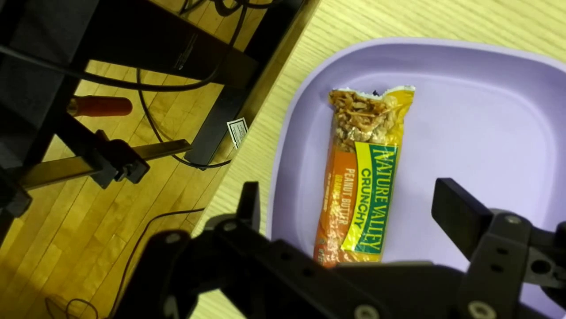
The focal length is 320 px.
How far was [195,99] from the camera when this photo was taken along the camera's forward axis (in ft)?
3.154

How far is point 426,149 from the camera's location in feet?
0.688

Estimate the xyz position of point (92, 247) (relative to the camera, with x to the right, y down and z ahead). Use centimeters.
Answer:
(-65.0, 29.6, 109.5)

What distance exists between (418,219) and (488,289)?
14.5 centimetres

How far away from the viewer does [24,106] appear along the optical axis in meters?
0.210

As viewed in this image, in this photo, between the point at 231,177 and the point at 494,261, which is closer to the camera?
the point at 494,261

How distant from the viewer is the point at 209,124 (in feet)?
2.988

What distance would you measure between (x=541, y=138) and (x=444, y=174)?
0.193 ft

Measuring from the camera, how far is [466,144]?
0.205 m

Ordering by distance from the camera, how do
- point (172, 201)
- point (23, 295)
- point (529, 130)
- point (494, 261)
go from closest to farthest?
1. point (494, 261)
2. point (529, 130)
3. point (172, 201)
4. point (23, 295)

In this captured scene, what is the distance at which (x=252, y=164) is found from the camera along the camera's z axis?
229mm

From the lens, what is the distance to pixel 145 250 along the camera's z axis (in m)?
0.103

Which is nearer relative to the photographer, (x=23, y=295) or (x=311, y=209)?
(x=311, y=209)

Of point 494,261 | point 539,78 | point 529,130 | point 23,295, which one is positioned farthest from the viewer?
point 23,295

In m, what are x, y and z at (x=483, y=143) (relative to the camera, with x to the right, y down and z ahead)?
(0.125, -0.010, 0.204)

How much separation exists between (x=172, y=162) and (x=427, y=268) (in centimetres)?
98.7

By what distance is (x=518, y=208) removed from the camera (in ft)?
0.679

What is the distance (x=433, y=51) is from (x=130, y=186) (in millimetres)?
1047

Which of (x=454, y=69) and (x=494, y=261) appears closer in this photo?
(x=494, y=261)

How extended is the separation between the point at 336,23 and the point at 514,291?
176 millimetres

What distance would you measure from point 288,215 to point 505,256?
0.147 meters

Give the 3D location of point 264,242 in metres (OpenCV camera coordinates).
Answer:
(-0.006, 0.026, 0.100)

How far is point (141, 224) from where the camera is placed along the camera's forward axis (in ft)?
3.451
